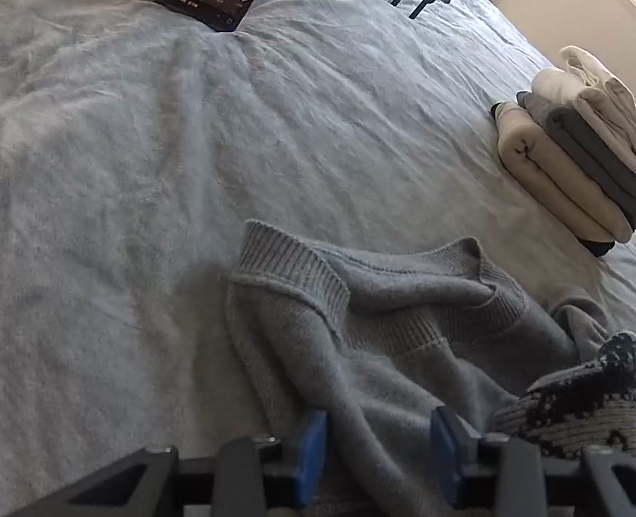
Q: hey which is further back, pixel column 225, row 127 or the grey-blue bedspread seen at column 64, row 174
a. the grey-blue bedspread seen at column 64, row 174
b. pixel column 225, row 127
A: b
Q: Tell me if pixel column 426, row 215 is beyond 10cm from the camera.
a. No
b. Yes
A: b
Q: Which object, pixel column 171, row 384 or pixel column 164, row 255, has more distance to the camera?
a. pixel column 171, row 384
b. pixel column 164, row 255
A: b
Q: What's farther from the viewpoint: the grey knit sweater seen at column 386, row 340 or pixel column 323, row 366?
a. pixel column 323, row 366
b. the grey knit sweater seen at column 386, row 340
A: b
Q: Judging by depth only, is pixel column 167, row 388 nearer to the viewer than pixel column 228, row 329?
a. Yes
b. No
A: a
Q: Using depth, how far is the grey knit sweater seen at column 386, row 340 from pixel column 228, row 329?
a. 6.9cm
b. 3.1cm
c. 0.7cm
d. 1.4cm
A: a
